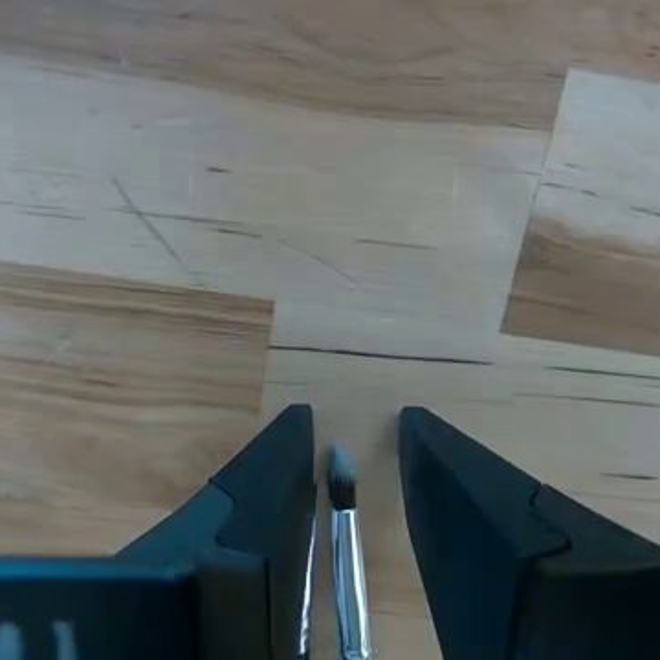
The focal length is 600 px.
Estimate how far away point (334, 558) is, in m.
0.116
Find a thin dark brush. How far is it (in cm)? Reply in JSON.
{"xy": [340, 475], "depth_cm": 11.0}
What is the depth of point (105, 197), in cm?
9.7
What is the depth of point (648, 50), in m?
0.089
